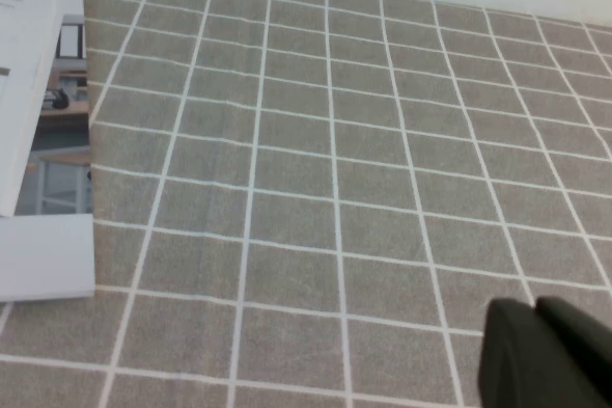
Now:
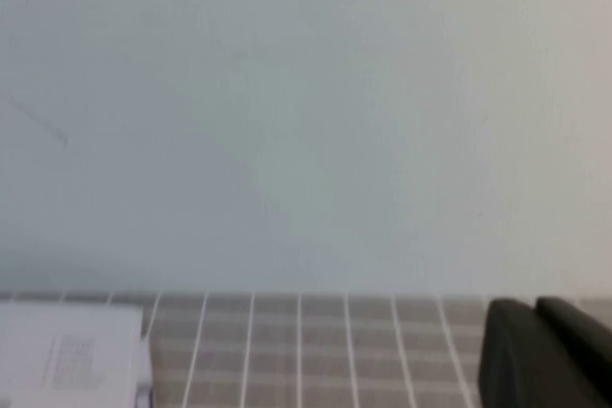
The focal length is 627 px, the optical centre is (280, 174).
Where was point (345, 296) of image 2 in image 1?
out of view
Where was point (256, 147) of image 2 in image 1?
out of view
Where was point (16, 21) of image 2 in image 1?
out of view
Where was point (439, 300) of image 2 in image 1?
[433, 2]
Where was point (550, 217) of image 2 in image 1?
out of view
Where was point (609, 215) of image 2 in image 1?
out of view
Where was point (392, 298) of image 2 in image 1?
out of view
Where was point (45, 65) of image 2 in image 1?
out of view
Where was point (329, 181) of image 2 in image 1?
out of view
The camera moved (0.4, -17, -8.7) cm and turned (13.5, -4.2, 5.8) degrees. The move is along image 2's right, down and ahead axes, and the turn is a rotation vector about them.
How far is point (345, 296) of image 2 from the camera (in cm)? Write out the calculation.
Same point in image 1: out of view, so can't triangulate
Estimated depth ≈ 67.8 cm
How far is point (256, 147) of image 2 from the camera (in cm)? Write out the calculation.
Same point in image 1: out of view, so can't triangulate
Estimated depth ≈ 57.8 cm
